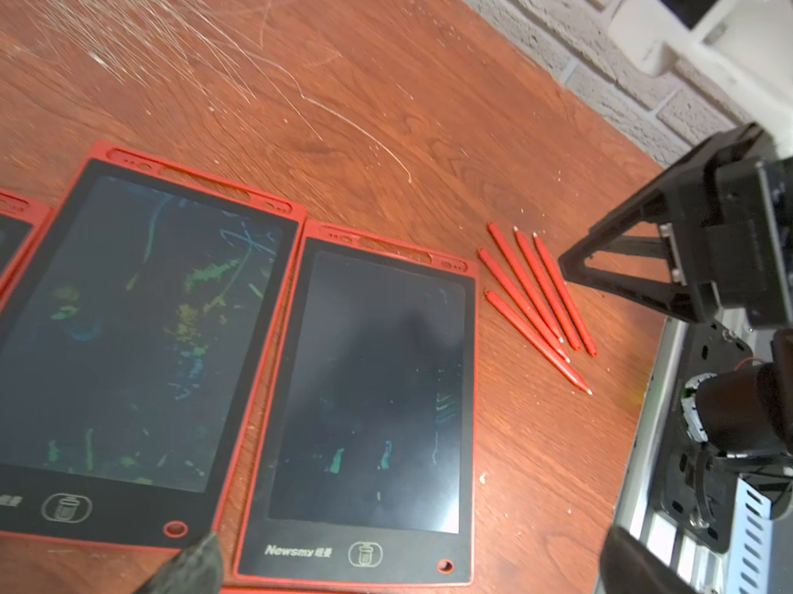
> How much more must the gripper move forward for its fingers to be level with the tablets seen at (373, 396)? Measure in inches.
5.9
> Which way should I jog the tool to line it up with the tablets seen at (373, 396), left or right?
left
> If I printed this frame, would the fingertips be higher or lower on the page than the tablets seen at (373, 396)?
lower
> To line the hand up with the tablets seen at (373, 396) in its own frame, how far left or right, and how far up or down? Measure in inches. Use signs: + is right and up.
-1.1, -2.9
